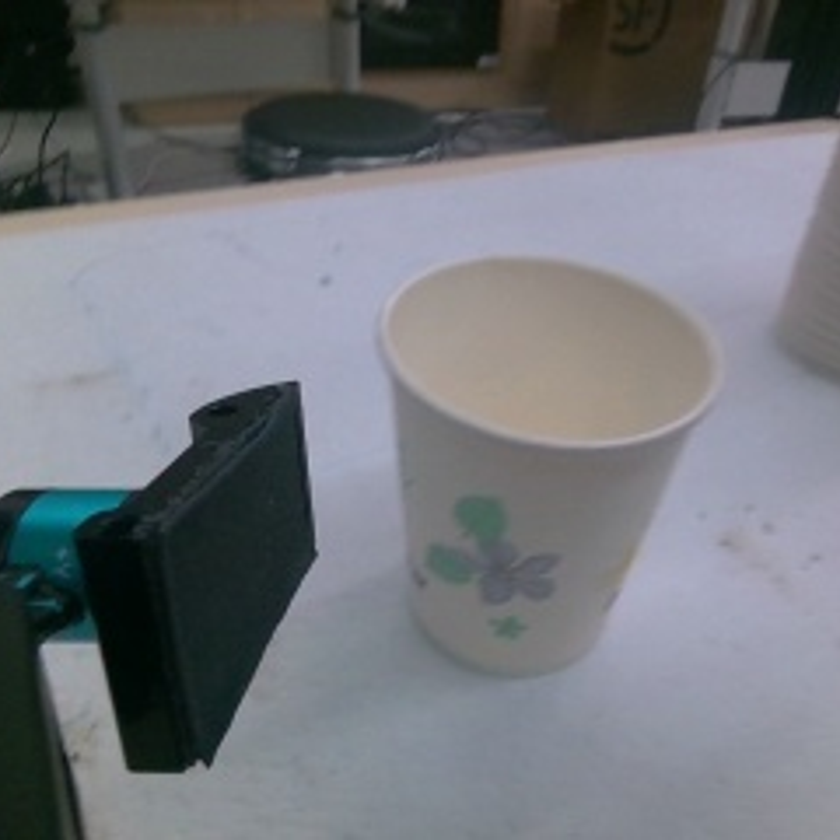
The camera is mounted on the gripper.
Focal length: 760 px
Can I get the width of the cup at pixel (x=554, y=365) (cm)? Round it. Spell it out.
six centimetres
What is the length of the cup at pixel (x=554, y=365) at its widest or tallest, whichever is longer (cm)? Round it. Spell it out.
nine centimetres
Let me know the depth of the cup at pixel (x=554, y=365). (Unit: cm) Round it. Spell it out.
nineteen centimetres
